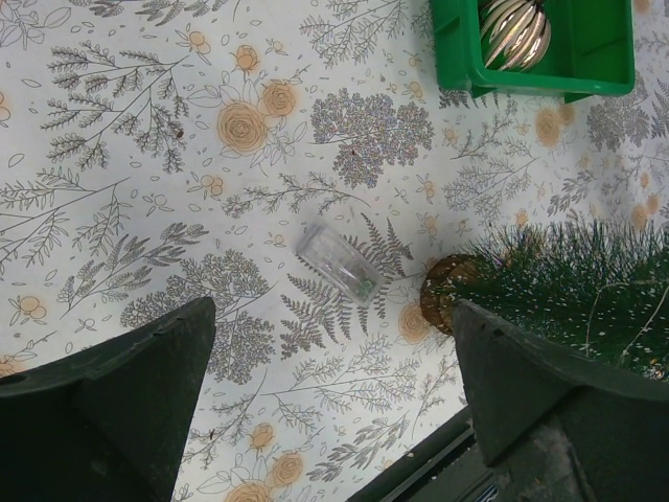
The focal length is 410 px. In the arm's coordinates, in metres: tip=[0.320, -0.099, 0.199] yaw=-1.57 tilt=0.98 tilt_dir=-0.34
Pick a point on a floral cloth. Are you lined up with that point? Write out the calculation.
Floral cloth: at (180, 133)
Going straight down, the gripper lands at: (226, 285)
Error right in the picture: about -0.037 m
Error up in the picture: about 0.113 m
Picture right, in the arm's axes = (cos(yaw), sin(yaw)) = (cos(-1.57), sin(-1.57)) = (0.001, -1.000)
Picture up, in the arm's axes = (-sin(yaw), cos(yaw)) = (1.000, 0.001)
Move = error right * picture right + error up * picture up = -0.037 * (0.001, -1.000) + 0.113 * (1.000, 0.001) = (0.113, 0.037) m
Target = tip + move = (0.320, -0.099) + (0.113, 0.037) = (0.433, -0.062) m
Length of the move = sqrt(0.113^2 + 0.037^2) = 0.119 m
Lined up (within 0.02 m)? 0.119 >= 0.02, so no
